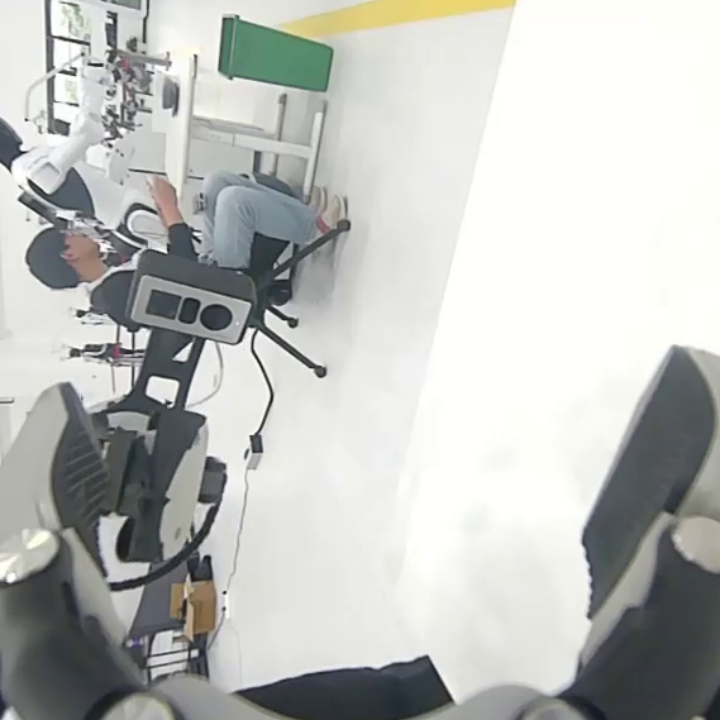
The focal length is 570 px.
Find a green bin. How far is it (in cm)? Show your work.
Location: (249, 53)
Edge pixels: (220, 44), (330, 63)
Size in the image = √((330 - 220)² + (63 - 44)²) = 112 px
True size ≈ 48.4 cm
Distance = focal length × true size / size in the image = 570 × 48.4 / 112 = 246.3 cm
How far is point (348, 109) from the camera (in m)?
2.380
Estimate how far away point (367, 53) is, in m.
2.225
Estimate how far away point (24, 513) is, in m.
0.088
